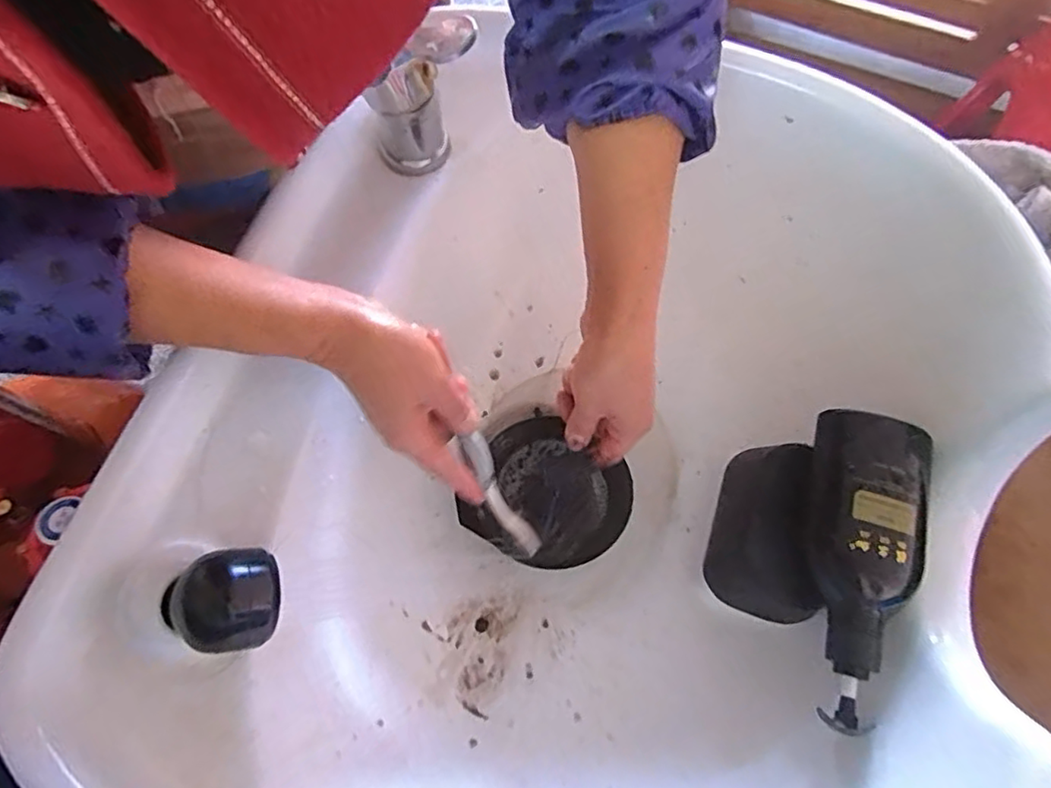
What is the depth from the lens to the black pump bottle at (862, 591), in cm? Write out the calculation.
Edge pixels: (874, 414), (852, 734)
Physical size across the line of sight ≈ 21.0 cm
Apparent size = √((874 - 852)² + (734 - 414)²) = 321 px
Focal length ≈ 600 px
Distance from the camera = focal length × physical size / apparent size = 600 × 21.0 / 321 = 39.3 cm
